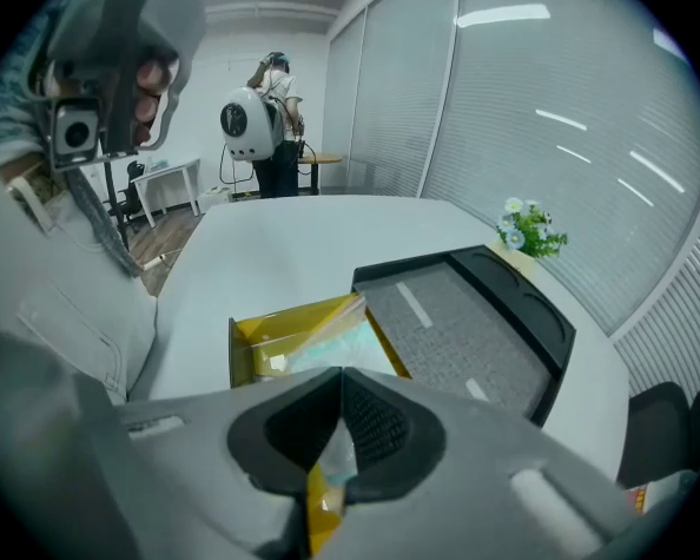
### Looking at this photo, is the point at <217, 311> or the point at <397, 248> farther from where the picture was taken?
the point at <397, 248>

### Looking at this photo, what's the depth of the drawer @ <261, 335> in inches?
6.5 in

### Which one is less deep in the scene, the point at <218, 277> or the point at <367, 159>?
the point at <218, 277>

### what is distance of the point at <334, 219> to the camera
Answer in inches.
16.8 in

